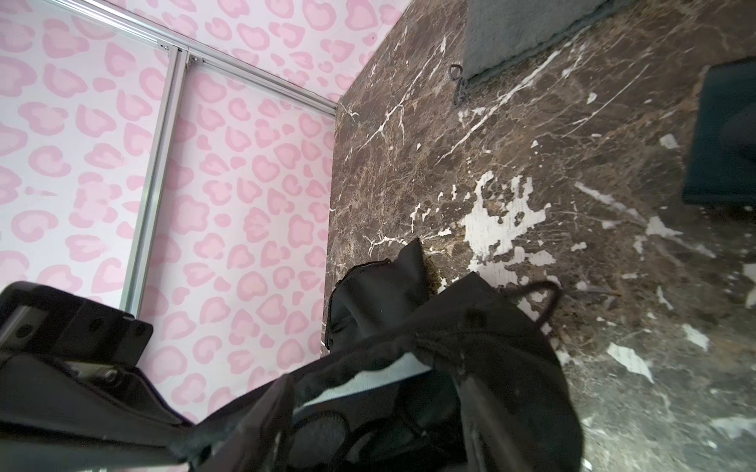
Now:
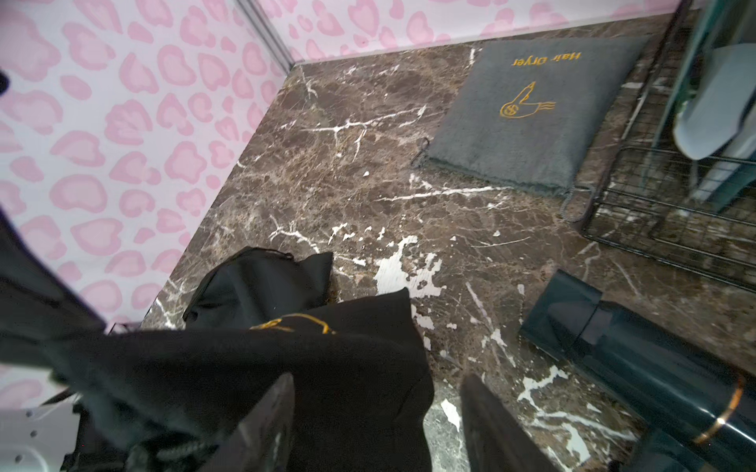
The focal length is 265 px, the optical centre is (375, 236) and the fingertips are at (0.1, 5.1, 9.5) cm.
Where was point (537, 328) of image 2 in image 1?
[714, 177]
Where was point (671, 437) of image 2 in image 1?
out of view
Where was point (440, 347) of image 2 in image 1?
[573, 280]
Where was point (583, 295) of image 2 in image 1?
out of view
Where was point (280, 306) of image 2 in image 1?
[385, 308]
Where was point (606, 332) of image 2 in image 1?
out of view
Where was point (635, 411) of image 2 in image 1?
out of view
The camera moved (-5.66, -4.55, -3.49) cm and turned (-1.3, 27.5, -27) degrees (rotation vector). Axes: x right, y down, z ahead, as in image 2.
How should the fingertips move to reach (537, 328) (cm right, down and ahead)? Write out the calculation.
In image 1: (714, 177)
Lens distortion: small, but non-square pixels can throw off triangulation
Depth by eye ~ 24.6 cm
Right of the camera ~ 15.1 cm
Down from the camera ~ 7.9 cm
Offset = (right, down, depth) - fingertips = (15.1, 7.9, 24.6) - (0.1, 5.1, 9.5) = (15.0, 2.8, 15.1) cm
Between the fingers? no
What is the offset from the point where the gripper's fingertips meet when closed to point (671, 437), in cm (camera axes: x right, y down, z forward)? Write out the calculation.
In image 1: out of view, so can't triangulate
Depth by eye ~ 18.8 cm
Right of the camera ~ 21.1 cm
Down from the camera ~ 13.4 cm
Offset = (right, down, depth) - fingertips = (21.1, 13.4, 18.8) - (0.1, 5.1, 9.5) = (21.0, 8.3, 9.3) cm
Between the fingers? no
